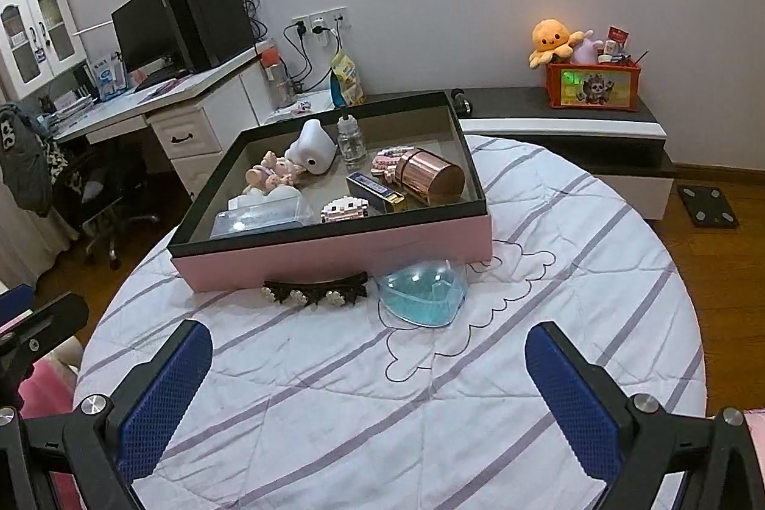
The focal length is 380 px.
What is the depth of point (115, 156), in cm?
169.1
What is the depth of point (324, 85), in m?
1.533
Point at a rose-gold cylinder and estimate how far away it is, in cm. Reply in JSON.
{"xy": [429, 176], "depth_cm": 32.4}
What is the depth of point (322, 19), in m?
1.353
